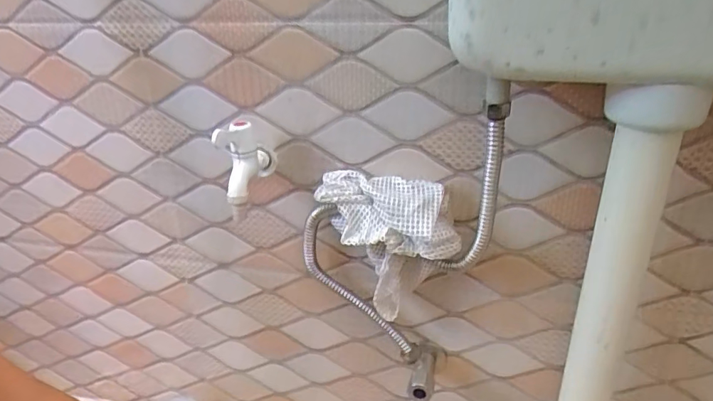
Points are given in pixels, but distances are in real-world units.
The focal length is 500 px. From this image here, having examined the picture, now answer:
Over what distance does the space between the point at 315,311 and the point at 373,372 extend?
0.116 metres

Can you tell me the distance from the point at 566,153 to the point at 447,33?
0.166 metres

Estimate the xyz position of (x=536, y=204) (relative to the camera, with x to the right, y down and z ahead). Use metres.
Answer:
(0.187, 0.004, 0.524)

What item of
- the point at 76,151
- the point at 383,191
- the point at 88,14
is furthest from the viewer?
the point at 76,151

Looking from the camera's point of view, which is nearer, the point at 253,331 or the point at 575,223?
the point at 575,223

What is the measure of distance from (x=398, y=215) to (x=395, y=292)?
10.9cm

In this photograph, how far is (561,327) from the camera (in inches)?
22.55

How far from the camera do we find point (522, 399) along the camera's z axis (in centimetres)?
63.0

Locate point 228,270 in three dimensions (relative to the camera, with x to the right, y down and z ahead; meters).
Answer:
(-0.168, 0.092, 0.660)

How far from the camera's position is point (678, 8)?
341 mm

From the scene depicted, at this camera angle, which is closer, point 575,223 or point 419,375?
point 575,223

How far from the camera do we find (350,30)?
50.2 cm

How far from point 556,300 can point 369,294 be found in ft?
0.704

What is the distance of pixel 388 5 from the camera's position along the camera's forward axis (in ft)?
1.603

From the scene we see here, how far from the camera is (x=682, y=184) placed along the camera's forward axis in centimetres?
48.3

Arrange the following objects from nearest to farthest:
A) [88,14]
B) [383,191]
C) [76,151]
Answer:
[383,191], [88,14], [76,151]

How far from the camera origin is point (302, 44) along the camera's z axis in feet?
1.736

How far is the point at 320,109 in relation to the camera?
537 mm

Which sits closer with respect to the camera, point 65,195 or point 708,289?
point 708,289

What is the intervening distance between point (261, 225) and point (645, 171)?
1.347ft

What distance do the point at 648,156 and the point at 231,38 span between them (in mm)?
415

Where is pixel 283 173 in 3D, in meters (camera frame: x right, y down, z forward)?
(-0.084, -0.032, 0.584)

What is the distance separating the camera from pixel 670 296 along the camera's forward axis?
1.749ft
